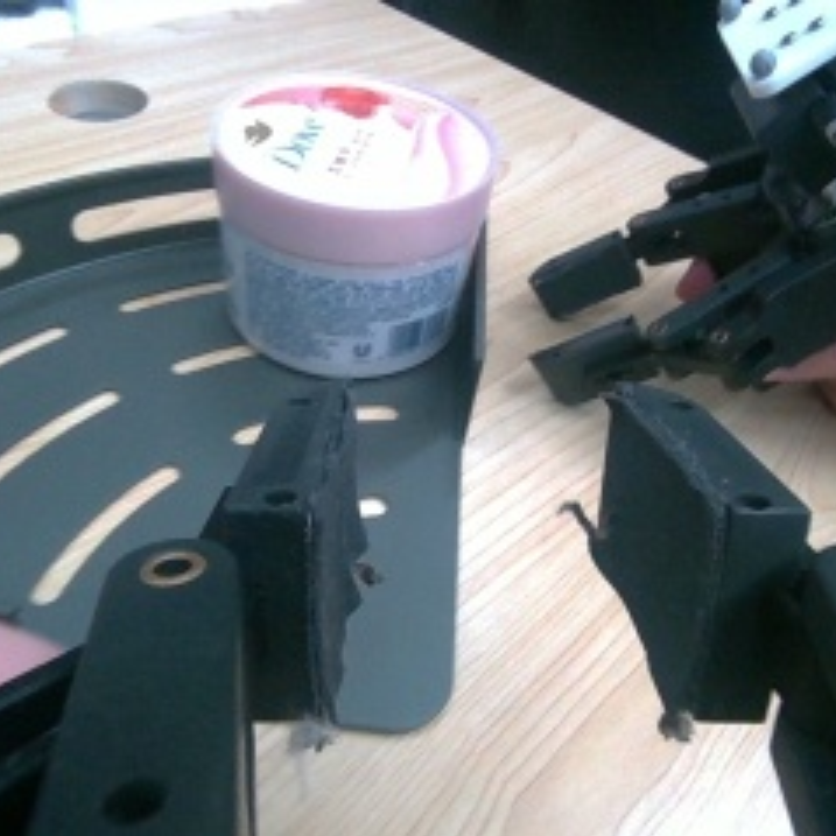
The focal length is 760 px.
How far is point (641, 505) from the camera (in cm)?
9.4
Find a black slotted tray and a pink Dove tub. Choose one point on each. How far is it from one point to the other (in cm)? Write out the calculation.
Black slotted tray: pixel (54, 421), depth ~ 24.6 cm
Pink Dove tub: pixel (355, 159), depth ~ 24.4 cm
Gap in the image plane ~ 12.9 cm
Depth gap = 24.6 - 24.4 = 0.2 cm
Straight-line distance = sqrt(gap in the image plane**2 + depth gap**2) = sqrt(12.9**2 + 0.2**2) = 12.9 cm
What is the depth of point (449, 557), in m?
0.228
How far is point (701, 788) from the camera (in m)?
0.191
